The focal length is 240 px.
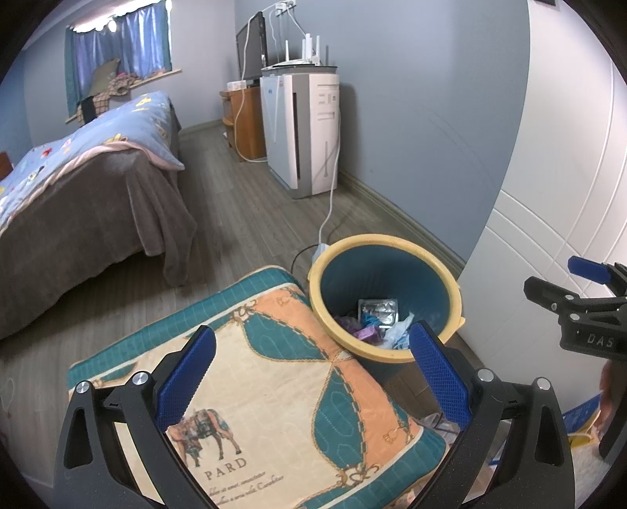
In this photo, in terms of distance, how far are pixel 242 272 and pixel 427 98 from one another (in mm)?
813

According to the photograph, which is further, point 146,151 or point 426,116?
point 426,116

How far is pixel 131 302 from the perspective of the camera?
0.66 metres

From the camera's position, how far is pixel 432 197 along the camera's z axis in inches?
28.17

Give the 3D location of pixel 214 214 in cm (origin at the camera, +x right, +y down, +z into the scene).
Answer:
(-45.3, -20.2, 101.7)

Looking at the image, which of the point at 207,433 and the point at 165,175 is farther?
the point at 165,175

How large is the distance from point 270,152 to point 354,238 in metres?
0.92

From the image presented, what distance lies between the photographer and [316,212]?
1.00 meters

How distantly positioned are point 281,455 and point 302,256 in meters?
0.64

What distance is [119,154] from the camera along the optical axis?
0.46m

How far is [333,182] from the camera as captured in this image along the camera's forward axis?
3.613 ft

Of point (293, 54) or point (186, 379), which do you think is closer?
point (186, 379)

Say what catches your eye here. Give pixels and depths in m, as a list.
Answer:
- patterned cushion (274, 392): 0.286 m

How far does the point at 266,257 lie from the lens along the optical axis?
32.00 inches

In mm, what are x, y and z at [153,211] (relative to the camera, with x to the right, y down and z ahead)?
(-465, -138, 579)

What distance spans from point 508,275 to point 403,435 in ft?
1.25

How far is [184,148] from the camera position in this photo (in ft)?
6.25

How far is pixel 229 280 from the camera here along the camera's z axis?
0.74 metres
